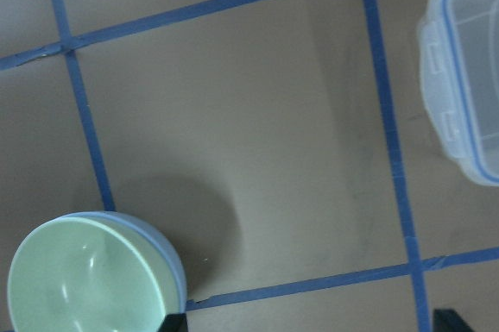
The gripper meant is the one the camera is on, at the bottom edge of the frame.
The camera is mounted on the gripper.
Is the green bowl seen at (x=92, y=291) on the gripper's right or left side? left
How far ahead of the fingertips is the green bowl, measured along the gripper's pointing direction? around 0.183 meters
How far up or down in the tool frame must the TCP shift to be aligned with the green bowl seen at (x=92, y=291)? down by 0.065 meters
